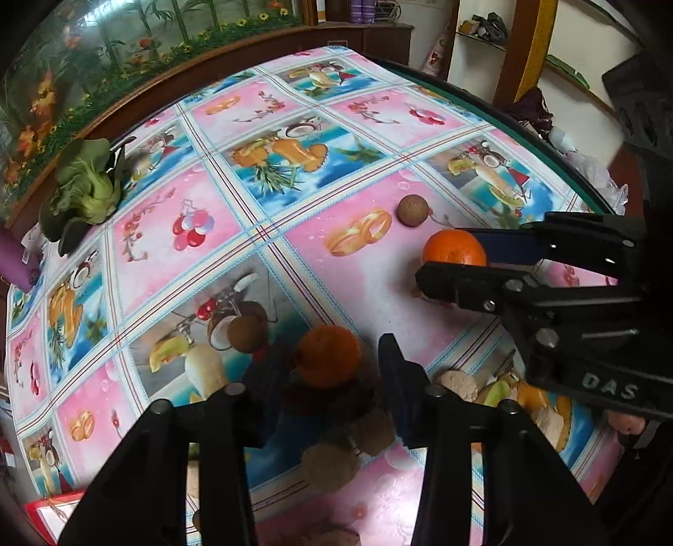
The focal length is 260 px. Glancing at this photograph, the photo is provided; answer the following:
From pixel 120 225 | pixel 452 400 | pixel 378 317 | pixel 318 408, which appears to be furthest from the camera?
pixel 120 225

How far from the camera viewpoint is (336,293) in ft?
0.498

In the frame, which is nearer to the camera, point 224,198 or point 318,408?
point 318,408

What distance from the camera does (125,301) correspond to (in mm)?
154

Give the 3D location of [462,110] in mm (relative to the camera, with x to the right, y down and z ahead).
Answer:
(174, -225, 264)

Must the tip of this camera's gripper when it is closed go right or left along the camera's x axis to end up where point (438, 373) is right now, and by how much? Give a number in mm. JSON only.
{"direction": "right", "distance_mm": 58}

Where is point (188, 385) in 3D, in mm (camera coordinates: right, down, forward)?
(-87, 65, 128)

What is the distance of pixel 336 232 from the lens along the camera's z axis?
0.563 feet

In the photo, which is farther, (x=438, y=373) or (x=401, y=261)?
(x=401, y=261)

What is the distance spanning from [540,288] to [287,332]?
12.5 centimetres

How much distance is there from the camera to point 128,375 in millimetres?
128

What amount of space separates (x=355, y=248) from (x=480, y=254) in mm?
81

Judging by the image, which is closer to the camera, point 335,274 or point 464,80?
point 335,274

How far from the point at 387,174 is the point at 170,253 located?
18.5cm

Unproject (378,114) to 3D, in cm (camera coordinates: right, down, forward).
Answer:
(5.1, -18.5, 25.0)

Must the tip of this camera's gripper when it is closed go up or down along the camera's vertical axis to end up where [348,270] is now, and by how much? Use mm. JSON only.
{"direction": "up", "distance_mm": 39}

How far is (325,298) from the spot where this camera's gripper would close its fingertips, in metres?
0.030

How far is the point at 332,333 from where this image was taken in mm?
119

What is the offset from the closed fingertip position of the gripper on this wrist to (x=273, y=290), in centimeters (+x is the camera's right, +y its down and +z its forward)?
(-3.7, -2.7, 2.3)

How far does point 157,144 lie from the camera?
0.251m

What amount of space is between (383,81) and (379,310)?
1.163 ft

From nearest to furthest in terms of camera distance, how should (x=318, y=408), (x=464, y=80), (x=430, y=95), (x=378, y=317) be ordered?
1. (x=318, y=408)
2. (x=378, y=317)
3. (x=430, y=95)
4. (x=464, y=80)

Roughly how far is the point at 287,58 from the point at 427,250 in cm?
43.8

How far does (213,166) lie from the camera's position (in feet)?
0.708

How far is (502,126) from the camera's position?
0.252 m

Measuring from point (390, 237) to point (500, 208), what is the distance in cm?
10.9

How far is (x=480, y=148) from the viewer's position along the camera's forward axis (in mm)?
221
